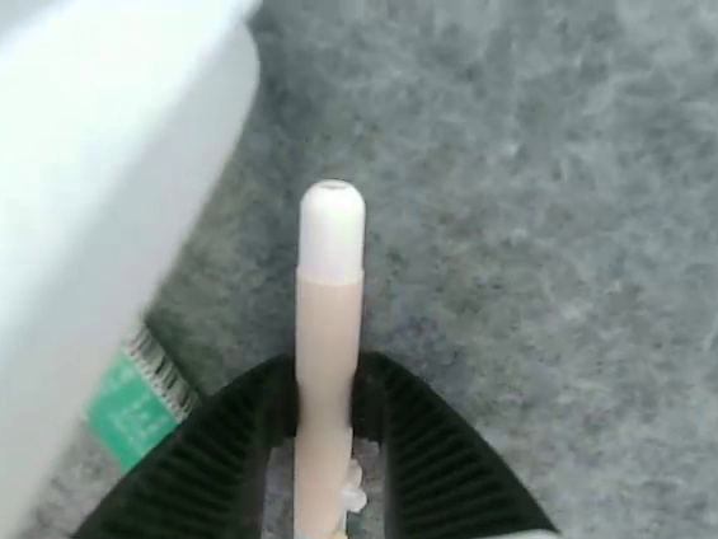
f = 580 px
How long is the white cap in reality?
Roughly 0.018 meters
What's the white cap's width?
Roughly 0.011 meters
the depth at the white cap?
Roughly 0.101 meters
